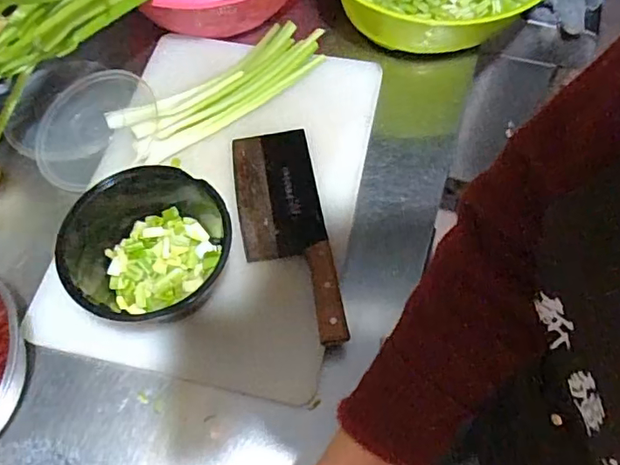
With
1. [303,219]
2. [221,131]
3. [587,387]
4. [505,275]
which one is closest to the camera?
[587,387]

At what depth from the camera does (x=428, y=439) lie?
1.268ft

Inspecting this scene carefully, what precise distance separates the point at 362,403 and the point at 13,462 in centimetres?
37.3

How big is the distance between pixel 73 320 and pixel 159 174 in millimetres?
183

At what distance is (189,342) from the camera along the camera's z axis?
58.3cm

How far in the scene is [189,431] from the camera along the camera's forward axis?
0.555 meters

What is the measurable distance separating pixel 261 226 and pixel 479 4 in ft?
1.400

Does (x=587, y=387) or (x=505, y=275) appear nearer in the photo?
(x=587, y=387)

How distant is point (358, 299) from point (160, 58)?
0.464 m

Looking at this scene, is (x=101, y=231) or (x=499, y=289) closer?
(x=499, y=289)

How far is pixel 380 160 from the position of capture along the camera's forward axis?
0.712 m

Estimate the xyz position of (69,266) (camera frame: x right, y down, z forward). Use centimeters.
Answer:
(-25.8, 3.6, 57.7)

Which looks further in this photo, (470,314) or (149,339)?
(149,339)

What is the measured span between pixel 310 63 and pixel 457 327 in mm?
511

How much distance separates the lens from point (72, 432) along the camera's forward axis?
1.805 ft

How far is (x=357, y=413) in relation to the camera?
39.1 cm

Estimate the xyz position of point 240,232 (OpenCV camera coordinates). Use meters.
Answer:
(-0.081, 0.000, 0.627)

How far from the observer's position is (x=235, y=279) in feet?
1.977

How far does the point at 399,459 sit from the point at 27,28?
1.809ft

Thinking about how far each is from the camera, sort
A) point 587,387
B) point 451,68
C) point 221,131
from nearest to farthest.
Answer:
point 587,387
point 221,131
point 451,68

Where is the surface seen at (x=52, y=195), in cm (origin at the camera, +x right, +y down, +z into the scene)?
(-34.9, -5.0, 73.0)

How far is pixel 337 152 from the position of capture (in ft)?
2.364

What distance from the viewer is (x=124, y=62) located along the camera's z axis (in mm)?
797
